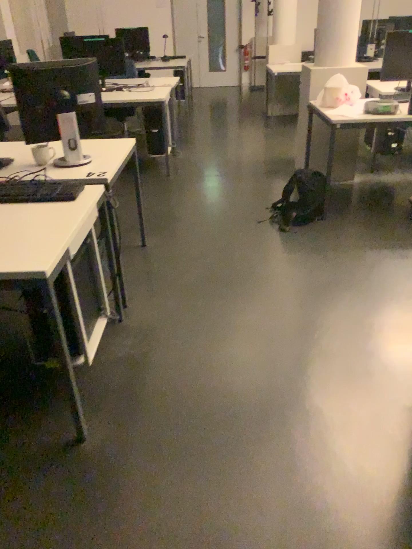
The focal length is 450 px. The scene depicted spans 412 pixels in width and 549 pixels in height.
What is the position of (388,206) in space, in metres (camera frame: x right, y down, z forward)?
(1.48, -0.51, 3.65)

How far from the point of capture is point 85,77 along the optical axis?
2.26 meters

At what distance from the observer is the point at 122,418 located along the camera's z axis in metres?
1.79

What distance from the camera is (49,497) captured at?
150 cm

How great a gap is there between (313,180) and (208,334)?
5.33 feet

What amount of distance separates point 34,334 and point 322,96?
2987mm

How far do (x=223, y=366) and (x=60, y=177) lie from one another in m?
1.17

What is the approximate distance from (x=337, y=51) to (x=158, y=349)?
120 inches

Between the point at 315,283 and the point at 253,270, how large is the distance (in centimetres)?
39

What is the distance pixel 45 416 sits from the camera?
1824mm

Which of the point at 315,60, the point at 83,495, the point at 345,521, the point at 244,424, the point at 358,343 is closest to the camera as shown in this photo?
the point at 345,521

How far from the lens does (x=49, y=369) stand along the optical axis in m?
2.00

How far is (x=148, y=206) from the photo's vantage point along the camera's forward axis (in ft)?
12.6

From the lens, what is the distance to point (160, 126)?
463 cm

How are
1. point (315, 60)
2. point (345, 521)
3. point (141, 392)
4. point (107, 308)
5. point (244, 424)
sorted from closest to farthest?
point (345, 521) < point (244, 424) < point (141, 392) < point (107, 308) < point (315, 60)

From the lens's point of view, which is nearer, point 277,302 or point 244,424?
point 244,424

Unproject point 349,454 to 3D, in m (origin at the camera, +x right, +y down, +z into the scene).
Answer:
(0.51, 0.66, 1.61)

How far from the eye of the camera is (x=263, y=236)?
10.6ft

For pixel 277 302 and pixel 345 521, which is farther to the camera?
pixel 277 302

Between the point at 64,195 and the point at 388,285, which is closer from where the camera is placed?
the point at 64,195

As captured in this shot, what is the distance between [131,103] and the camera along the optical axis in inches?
172

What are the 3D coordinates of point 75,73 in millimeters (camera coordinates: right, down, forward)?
(-640, -964, 2225)

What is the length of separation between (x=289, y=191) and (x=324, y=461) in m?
2.13
